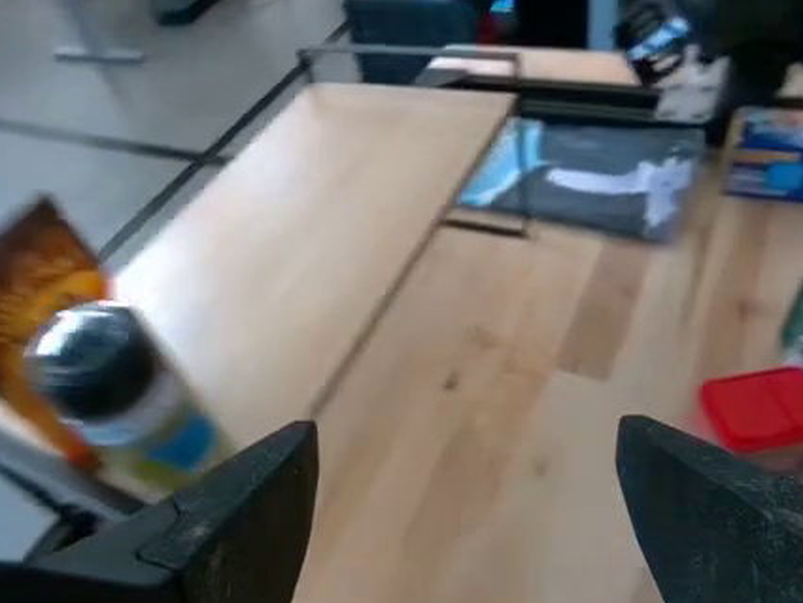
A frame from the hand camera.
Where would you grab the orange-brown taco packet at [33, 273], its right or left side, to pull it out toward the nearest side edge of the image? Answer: left
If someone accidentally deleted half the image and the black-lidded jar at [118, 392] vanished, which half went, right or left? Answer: left
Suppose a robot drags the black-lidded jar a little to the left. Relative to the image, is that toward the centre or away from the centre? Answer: away from the centre
